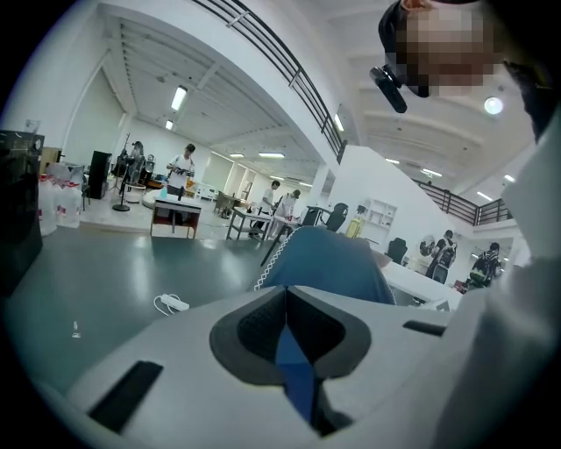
How far from the camera would you say the surface at (x=308, y=107) is? Answer in feet. 7.8
The surface at (x=334, y=264) — depth? Answer in feet. 0.9
Let me know the depth of the surface at (x=272, y=98). Answer in feet. 5.2
